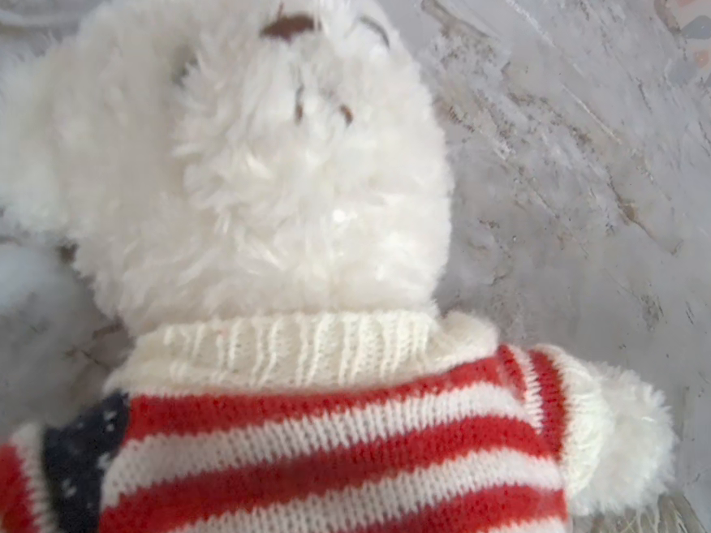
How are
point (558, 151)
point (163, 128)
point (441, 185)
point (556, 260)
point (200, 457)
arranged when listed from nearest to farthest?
point (200, 457), point (163, 128), point (441, 185), point (556, 260), point (558, 151)

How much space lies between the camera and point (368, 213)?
132 mm

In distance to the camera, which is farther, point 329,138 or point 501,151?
point 501,151

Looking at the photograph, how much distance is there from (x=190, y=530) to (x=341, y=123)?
0.283 ft

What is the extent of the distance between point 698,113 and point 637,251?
10.36 inches

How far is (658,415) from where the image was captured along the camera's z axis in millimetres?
159

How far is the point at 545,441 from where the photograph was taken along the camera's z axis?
0.14 metres

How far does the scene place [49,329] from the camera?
16.2cm

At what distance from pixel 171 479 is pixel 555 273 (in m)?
0.27

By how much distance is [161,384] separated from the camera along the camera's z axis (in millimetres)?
116

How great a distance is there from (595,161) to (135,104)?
34.8 cm

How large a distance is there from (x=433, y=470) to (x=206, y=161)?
8.1cm

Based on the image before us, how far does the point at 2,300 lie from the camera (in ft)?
0.52

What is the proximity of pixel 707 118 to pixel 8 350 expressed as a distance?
635mm

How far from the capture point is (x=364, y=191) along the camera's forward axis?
0.429 feet

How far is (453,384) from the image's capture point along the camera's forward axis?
0.420 feet

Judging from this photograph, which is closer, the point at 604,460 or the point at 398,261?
the point at 398,261

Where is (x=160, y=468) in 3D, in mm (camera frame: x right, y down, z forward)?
(-38, 37, 105)

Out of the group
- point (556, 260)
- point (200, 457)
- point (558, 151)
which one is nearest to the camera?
point (200, 457)

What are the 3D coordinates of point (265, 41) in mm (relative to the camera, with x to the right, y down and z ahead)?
(-21, -47, 125)

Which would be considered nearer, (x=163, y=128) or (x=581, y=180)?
(x=163, y=128)

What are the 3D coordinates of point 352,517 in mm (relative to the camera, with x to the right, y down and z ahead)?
(-1, 48, 110)

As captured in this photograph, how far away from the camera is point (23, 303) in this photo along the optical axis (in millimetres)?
161
